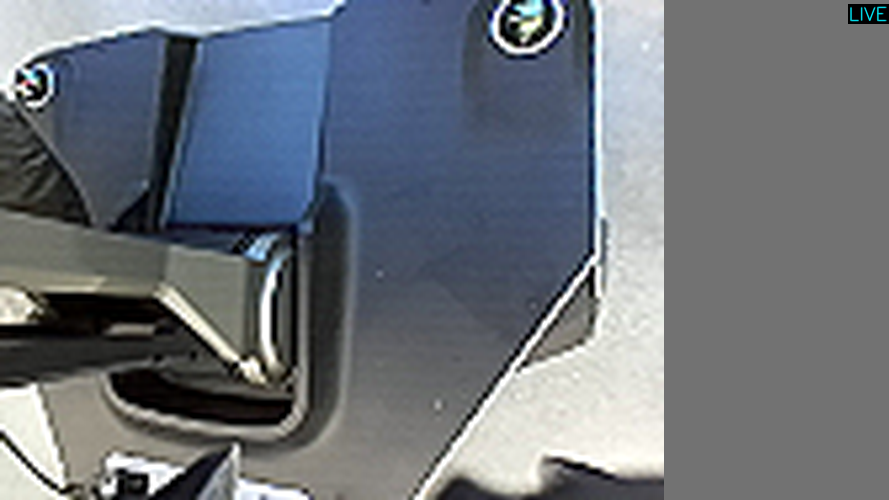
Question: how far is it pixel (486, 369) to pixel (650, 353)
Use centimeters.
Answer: I get 37.1 cm.

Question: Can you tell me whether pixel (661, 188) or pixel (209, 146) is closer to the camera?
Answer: Pixel (209, 146) is closer to the camera.

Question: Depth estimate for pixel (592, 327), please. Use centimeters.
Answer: I'd estimate 39.7 cm.

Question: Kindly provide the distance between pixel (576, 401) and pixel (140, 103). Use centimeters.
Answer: Best guess: 64.4 cm.

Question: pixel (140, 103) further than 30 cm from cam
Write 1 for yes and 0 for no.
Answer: 1

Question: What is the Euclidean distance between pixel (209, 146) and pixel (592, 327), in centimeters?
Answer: Approximately 38.4 cm.

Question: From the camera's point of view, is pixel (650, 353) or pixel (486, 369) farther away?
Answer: Pixel (650, 353) is further.

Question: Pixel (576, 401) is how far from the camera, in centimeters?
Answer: Maybe 63.4 cm.

